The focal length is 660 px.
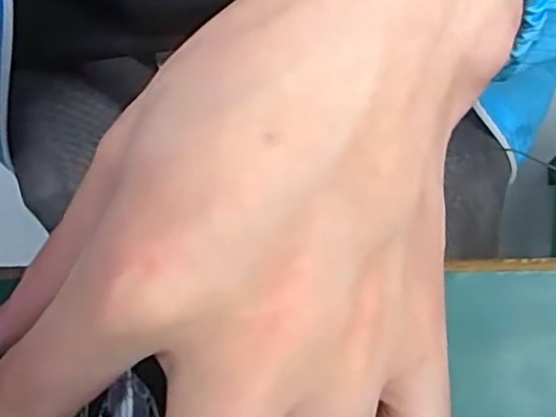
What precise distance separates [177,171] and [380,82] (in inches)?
1.92

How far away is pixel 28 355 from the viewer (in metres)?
0.144

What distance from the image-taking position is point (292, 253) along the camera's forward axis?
131mm

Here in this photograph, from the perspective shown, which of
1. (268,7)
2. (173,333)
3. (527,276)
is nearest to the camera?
(173,333)

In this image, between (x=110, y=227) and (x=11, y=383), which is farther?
(x=11, y=383)

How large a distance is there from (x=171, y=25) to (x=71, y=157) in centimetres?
9.0

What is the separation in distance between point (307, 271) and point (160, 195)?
3.2 centimetres

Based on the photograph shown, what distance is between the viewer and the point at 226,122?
132mm

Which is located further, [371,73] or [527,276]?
[527,276]

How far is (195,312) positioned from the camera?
0.407 ft

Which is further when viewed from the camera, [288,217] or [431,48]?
[431,48]

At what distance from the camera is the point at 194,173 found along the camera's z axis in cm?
12.7

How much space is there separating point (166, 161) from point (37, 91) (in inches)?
10.17

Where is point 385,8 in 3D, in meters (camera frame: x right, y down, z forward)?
(0.024, -0.046, 0.145)

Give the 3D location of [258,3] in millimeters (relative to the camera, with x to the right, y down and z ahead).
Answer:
(-5, -48, 151)

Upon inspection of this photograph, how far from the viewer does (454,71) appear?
15.5cm

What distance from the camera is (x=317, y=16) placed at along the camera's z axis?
143 mm

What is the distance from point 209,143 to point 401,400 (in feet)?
0.235

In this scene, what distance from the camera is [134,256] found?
12.1 cm

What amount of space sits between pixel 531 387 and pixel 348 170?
8.4 cm

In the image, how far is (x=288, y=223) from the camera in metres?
0.130

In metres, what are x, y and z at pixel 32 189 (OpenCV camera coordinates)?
(-0.133, -0.012, 0.382)

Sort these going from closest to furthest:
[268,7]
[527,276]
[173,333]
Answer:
[173,333], [268,7], [527,276]
